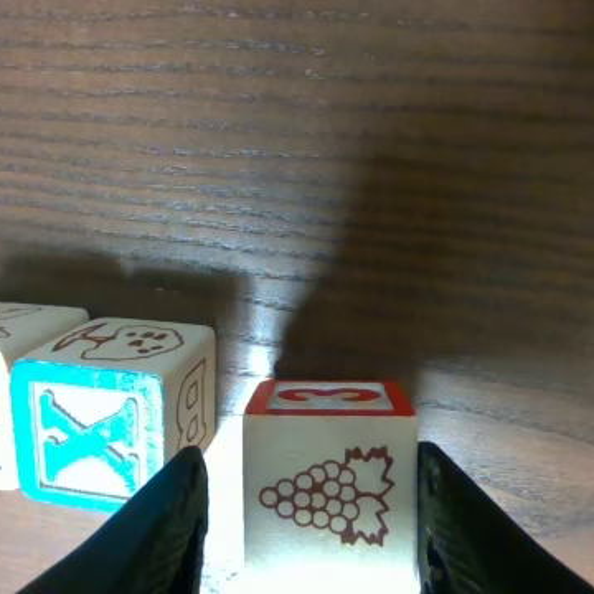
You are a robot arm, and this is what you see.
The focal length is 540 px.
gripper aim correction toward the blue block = left by 3.9 centimeters and up by 1.1 centimeters
